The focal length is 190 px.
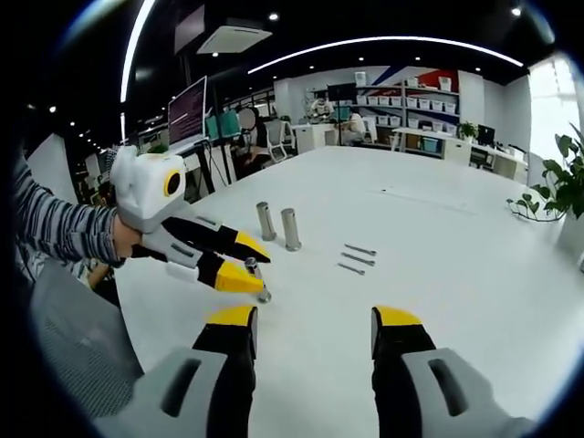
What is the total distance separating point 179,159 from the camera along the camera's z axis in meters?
0.154

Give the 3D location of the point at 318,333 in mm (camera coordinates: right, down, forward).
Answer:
(15, 114, 175)

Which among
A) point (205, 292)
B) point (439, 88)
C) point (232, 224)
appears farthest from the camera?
point (439, 88)

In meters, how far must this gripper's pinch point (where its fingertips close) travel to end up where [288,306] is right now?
0.092

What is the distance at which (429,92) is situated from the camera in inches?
125.37

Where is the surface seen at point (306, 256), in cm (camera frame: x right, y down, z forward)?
(0.4, 5.0, 28.1)

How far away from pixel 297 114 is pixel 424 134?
412.3 cm

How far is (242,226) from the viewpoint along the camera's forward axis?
374mm

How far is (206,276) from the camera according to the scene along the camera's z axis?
0.511 ft

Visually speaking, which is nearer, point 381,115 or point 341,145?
point 341,145

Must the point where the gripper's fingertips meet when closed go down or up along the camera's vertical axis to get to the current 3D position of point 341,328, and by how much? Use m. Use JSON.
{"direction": "down", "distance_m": 0.048}

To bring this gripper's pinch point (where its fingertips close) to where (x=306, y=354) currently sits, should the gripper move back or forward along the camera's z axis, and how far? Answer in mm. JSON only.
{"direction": "forward", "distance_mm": 29}

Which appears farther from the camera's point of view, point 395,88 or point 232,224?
point 395,88

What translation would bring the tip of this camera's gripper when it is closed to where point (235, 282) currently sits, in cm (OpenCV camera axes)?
(-6.7, -0.6, 4.1)

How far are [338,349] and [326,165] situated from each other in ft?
2.122

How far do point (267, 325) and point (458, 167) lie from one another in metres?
0.970

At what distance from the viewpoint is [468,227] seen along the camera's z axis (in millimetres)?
287

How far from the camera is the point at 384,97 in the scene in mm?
3925

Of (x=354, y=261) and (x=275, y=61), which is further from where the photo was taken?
(x=275, y=61)

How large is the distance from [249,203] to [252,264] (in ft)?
0.994

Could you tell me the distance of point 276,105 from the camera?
5331 millimetres

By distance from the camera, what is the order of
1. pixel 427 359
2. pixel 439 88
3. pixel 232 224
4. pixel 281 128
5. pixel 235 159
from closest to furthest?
pixel 427 359
pixel 232 224
pixel 235 159
pixel 281 128
pixel 439 88

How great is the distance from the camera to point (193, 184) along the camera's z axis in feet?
6.871

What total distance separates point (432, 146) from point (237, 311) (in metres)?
4.801

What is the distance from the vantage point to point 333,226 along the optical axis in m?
0.343

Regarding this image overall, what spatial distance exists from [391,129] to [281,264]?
16.842 ft

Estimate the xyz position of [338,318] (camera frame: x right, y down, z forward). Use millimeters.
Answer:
(37, 103, 189)
